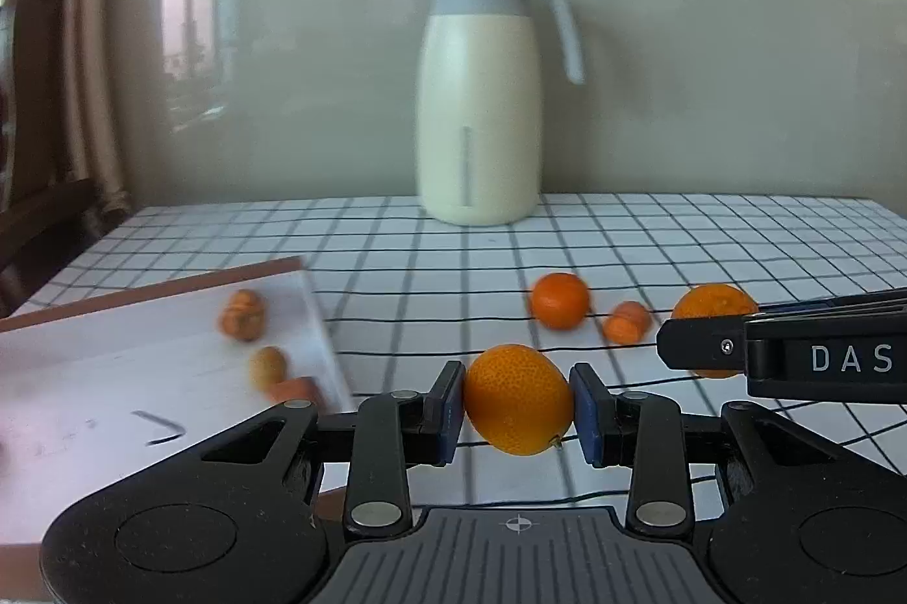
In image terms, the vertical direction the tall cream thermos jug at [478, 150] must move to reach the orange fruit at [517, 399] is down.
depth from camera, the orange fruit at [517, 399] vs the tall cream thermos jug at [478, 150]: closer
